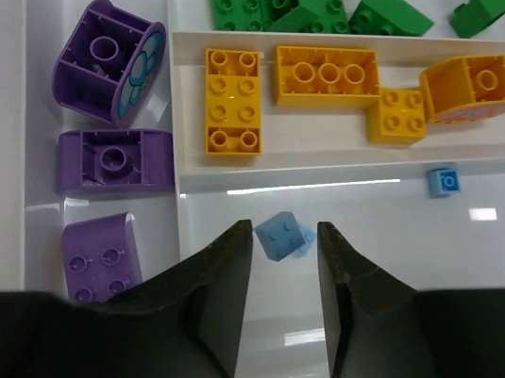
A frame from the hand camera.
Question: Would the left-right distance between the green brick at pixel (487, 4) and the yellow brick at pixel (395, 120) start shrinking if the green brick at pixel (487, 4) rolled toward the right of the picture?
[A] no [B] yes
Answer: [A] no

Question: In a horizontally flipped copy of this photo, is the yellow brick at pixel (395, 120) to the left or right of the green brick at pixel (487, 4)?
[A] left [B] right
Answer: [B] right

